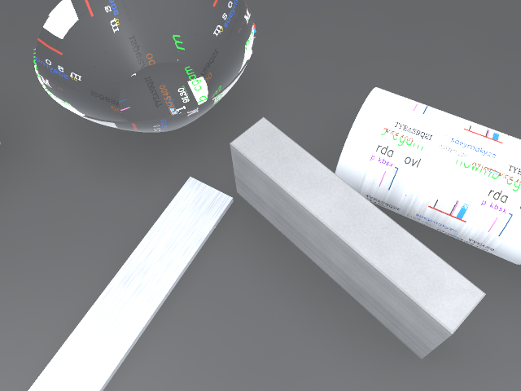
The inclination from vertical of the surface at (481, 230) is 13 deg.
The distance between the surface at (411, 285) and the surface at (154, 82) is 8.8 inches.
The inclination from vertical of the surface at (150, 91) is 90 deg.
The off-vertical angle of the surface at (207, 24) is 34 deg.
